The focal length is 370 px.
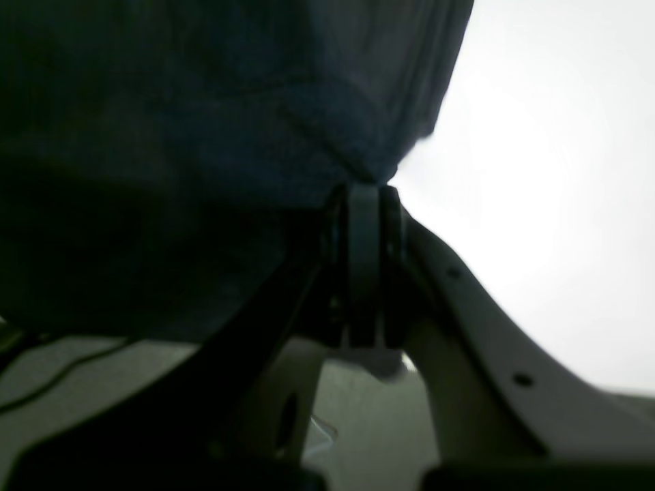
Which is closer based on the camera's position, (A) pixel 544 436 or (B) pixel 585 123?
(A) pixel 544 436

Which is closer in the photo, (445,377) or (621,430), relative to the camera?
(621,430)

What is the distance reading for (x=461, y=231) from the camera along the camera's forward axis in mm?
198

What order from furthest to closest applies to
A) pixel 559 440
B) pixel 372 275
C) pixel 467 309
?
pixel 372 275 → pixel 467 309 → pixel 559 440

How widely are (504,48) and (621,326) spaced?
7.25 inches

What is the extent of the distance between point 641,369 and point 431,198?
0.623 ft

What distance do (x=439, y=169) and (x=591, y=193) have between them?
8.9 cm

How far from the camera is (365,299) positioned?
96 millimetres

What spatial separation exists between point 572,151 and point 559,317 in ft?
0.33

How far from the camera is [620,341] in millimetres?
219

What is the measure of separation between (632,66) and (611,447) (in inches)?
8.33

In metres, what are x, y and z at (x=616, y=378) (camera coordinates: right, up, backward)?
(0.192, -0.089, -0.226)

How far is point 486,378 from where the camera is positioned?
54 millimetres

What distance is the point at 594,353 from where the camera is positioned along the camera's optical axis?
22.1 centimetres

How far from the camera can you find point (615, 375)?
22.5 cm

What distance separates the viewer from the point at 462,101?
17.9cm

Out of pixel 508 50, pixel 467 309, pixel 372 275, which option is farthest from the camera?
pixel 508 50

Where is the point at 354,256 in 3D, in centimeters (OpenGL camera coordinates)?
(0.7, -0.3, -9.3)

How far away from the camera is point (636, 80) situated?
17.4cm

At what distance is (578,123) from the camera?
18.0 centimetres

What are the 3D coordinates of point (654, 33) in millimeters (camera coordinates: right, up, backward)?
(163, 106, -167)

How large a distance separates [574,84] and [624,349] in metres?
0.17
